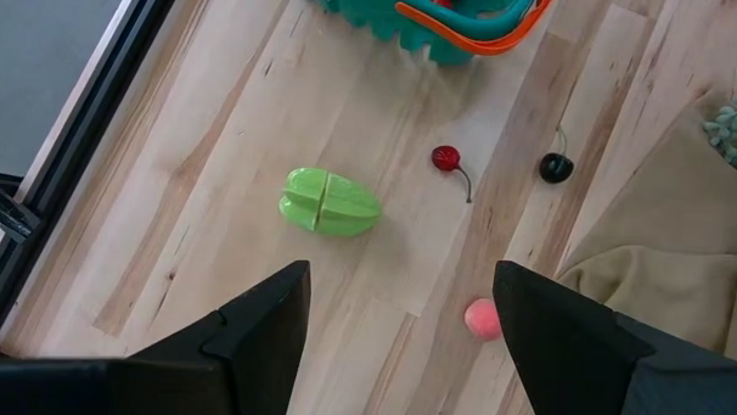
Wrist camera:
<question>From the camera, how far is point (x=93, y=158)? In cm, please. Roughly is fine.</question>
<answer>around 35 cm</answer>
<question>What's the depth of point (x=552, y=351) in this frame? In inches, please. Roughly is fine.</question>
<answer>around 3 in</answer>
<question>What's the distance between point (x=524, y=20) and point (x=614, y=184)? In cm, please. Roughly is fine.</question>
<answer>around 16 cm</answer>
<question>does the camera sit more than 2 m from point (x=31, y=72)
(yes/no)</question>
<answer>no</answer>
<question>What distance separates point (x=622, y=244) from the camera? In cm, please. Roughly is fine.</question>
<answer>around 33 cm</answer>
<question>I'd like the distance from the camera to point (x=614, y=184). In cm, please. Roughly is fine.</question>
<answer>around 33 cm</answer>
